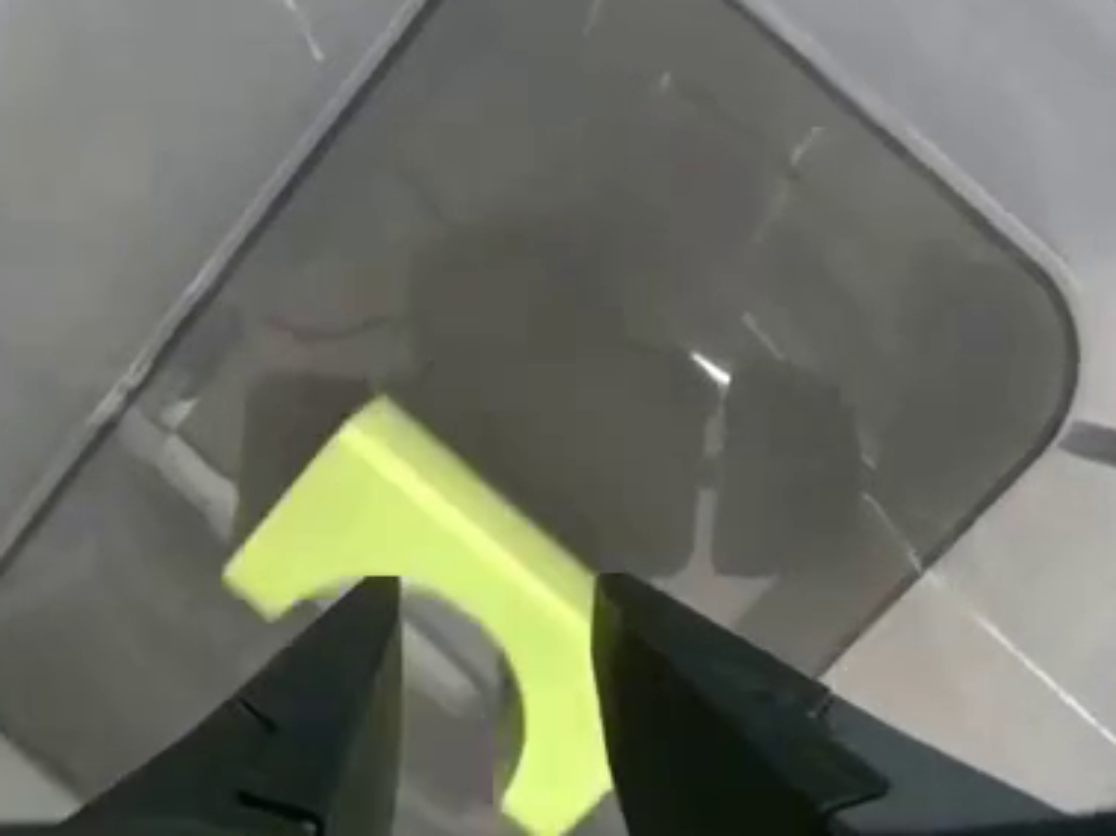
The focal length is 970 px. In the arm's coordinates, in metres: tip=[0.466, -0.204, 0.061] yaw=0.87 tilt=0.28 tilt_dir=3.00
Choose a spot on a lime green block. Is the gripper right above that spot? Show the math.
Lime green block: at (388, 542)
Going straight down, the gripper lands at: (531, 589)
Gap right in the image: about -0.019 m
Gap up in the image: about 0.006 m
Image right, in the arm's axes = (cos(yaw), sin(yaw)) = (cos(0.87), sin(0.87)) = (0.645, 0.764)
Image up, in the arm's axes = (-sin(yaw), cos(yaw)) = (-0.764, 0.645)
Move = gap right * image right + gap up * image up = -0.019 * (0.645, 0.764) + 0.006 * (-0.764, 0.645) = (-0.017, -0.011) m
New position = tip + move = (0.466, -0.204) + (-0.017, -0.011) = (0.449, -0.215) m
Distance to move = sqrt((-0.017)^2 + (-0.011)^2) = 0.02025 m
Lined up (within 0.02 m)? 0.02025 >= 0.02, so no
